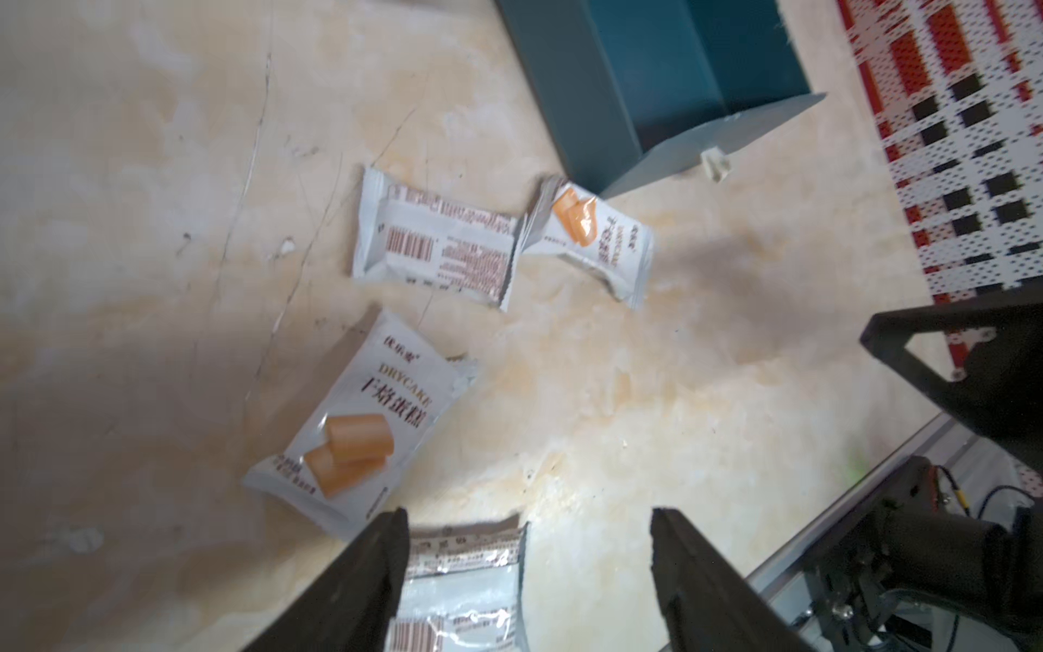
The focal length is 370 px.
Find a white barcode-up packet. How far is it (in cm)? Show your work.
Pixel: (429, 240)
Endpoints: (358, 222), (517, 257)
Apparent size = sqrt((517 - 358)^2 + (257 - 222)^2) = 163 px
True size ≈ 7.8 cm
Distance from the camera = focal length * true size / apparent size = 370 * 7.8 / 163 = 17.7 cm
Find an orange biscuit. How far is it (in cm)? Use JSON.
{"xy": [360, 436], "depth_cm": 15.2}
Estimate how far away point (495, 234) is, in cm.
19.1
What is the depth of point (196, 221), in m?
0.153
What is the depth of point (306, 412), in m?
0.159
